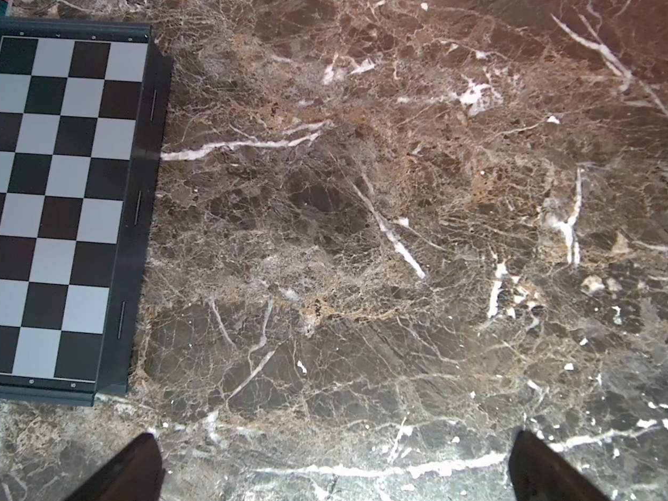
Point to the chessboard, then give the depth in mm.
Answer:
(45, 205), 241 mm

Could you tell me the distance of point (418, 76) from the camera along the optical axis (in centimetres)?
28.9

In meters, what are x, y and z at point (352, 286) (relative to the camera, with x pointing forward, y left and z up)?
(0.266, -0.014, -0.025)

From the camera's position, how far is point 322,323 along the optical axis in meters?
0.263

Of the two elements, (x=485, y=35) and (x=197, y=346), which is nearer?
(x=197, y=346)

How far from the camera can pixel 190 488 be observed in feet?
0.812

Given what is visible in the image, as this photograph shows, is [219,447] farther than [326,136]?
No

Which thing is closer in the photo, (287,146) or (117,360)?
(117,360)

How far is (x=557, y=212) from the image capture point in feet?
0.891

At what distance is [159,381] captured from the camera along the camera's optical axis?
25.8cm

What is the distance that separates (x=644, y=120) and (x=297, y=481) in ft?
1.195

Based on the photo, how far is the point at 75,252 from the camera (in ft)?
0.774

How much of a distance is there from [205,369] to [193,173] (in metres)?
0.140

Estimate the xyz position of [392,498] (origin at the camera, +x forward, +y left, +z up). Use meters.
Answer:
(0.245, -0.040, -0.158)

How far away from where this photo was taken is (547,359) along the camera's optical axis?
25.6cm

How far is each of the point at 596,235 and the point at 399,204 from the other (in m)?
0.148

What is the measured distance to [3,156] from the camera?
247 mm

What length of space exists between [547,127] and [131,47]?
318mm
